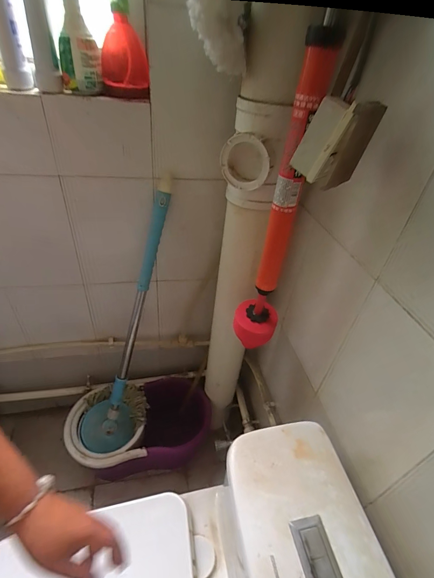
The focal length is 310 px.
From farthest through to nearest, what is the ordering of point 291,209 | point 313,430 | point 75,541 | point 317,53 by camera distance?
point 313,430 > point 291,209 > point 317,53 > point 75,541

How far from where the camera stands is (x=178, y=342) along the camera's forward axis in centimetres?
100.4

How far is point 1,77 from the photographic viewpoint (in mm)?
574

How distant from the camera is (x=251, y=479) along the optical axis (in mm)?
476

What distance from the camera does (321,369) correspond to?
612mm

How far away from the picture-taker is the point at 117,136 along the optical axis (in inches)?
29.85

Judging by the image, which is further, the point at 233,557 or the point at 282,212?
the point at 233,557

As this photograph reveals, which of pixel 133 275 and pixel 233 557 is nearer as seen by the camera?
pixel 233 557

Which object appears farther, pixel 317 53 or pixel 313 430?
pixel 313 430

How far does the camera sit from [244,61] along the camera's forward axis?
50.1cm

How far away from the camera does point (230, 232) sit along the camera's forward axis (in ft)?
2.27

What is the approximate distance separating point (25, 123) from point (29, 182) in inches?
4.86

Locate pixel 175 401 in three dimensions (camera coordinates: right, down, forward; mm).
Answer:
(-147, 402, 1087)

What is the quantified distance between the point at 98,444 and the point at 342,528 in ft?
2.39

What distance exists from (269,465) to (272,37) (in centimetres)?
65.8

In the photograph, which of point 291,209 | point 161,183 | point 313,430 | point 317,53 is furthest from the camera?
point 161,183

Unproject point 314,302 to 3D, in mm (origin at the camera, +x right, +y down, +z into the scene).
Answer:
(212, 30, 667)

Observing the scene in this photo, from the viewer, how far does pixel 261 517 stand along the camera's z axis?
43.7 centimetres

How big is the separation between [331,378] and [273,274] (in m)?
0.23

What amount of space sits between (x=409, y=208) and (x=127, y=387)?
2.993 ft

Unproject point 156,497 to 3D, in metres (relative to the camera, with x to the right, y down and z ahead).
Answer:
(-0.124, 0.429, 0.629)

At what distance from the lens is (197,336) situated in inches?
40.68

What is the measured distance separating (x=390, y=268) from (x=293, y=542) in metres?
0.40
